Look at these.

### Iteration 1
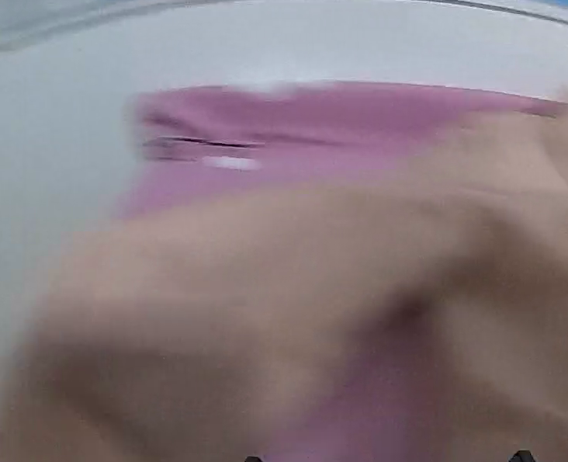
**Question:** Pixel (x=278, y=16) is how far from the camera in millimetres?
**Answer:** 459 millimeters

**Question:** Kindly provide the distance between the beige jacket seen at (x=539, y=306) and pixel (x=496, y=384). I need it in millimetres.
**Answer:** 56 millimeters

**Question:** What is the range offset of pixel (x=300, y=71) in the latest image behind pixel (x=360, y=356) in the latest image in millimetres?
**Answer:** 287 millimeters


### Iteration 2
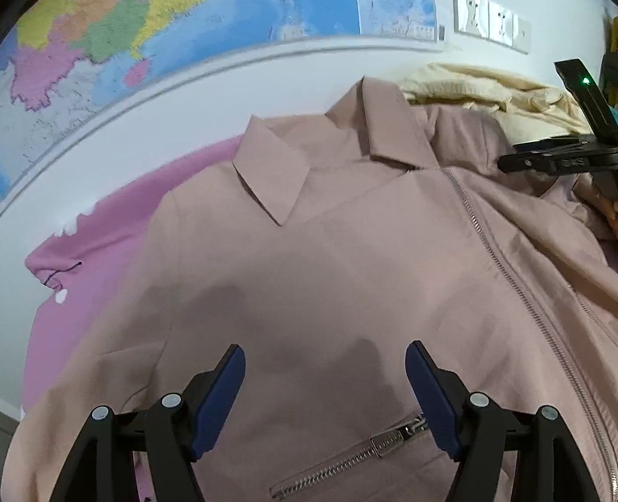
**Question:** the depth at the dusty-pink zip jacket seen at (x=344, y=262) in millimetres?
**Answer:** 177 millimeters


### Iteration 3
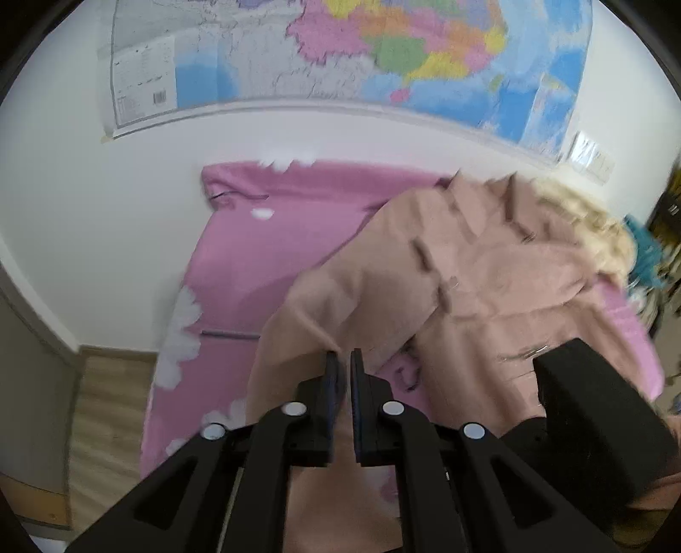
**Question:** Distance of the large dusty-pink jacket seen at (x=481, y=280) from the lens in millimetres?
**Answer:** 284 millimeters

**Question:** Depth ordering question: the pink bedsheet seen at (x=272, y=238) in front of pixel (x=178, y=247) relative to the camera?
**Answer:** yes

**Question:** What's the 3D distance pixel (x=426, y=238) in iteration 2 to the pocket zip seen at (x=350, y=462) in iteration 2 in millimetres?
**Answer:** 159 millimeters

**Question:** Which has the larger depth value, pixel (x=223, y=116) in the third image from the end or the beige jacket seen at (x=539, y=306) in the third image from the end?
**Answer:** pixel (x=223, y=116) in the third image from the end

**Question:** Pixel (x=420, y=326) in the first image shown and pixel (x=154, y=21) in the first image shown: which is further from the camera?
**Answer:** pixel (x=154, y=21) in the first image shown

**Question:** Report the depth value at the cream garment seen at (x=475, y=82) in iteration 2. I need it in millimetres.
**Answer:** 275 millimeters

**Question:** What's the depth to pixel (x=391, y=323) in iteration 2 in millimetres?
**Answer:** 149 millimeters

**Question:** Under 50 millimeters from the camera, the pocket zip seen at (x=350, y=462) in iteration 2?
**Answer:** no

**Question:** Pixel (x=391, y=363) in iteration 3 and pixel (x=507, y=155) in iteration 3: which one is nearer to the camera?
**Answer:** pixel (x=391, y=363) in iteration 3

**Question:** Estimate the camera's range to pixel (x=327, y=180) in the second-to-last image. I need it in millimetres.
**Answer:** 253 millimeters

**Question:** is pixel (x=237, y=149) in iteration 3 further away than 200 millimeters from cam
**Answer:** yes

